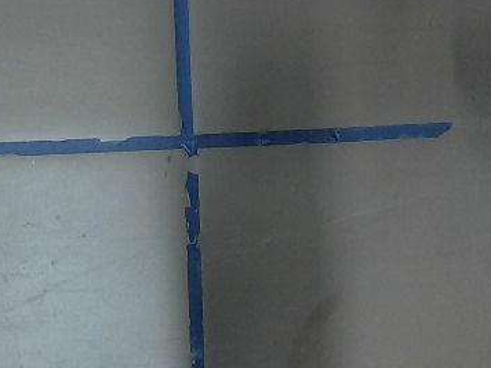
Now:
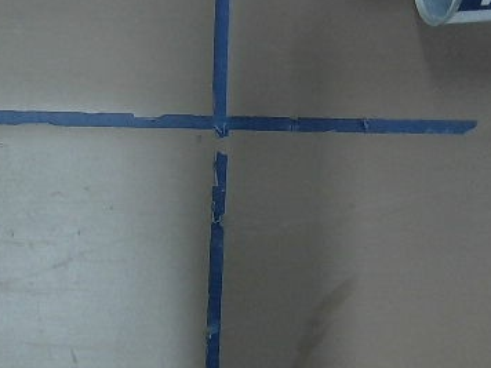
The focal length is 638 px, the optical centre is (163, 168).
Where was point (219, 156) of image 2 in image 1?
[190, 176]
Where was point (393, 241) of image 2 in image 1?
[376, 252]
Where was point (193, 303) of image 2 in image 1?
[175, 328]
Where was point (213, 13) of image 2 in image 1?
[172, 31]
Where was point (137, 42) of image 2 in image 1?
[98, 65]
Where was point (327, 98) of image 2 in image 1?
[296, 109]
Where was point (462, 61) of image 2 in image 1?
[431, 62]
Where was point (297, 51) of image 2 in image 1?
[261, 64]
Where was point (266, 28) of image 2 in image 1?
[228, 43]
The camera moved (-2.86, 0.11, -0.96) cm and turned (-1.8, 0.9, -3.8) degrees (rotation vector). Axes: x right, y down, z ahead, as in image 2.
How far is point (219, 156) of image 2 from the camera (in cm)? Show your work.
Same point in image 1: (190, 176)
Lens distortion: small
With the camera's turn undone = (190, 176) rotated by (1.8, -0.9, 3.8) degrees = (180, 157)
Shift in x = 180 − 219 = -39 px
Pixels from centre = 180 − 163 = 17 px
Depth = (focal length × move right − pixels from centre × move ahead) / shift = (638 × (-2.86) − 17 × (-0.96)) / (-39) = (-1824.68 − (-16.32)) / (-39) = -1808.36 / (-39) = 46.4 cm
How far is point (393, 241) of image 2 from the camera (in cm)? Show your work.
Same point in image 1: (376, 252)
Lens distortion: small
With the camera's turn undone = (376, 252) rotated by (1.8, -0.9, 3.8) degrees = (359, 245)
Shift in x = 359 − 393 = -34 px
Pixels from centre = 359 − 163 = 196 px
Depth = (focal length × move right − pixels from centre × move ahead) / shift = (638 × (-2.86) − 196 × (-0.96)) / (-34) = (-1824.68 − (-188.16)) / (-34) = -1636.52 / (-34) = 48.1 cm
